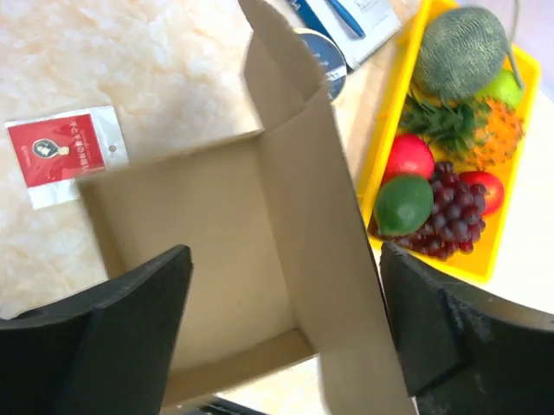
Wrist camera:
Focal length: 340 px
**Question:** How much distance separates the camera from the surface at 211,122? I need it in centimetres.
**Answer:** 42.4

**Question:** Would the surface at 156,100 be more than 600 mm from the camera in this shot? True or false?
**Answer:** False.

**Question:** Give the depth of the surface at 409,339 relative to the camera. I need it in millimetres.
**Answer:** 112

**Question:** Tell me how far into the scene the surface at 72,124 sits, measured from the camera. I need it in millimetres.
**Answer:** 368

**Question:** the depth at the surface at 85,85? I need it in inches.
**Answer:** 14.8

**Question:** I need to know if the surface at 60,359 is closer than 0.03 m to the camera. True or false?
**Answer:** False.

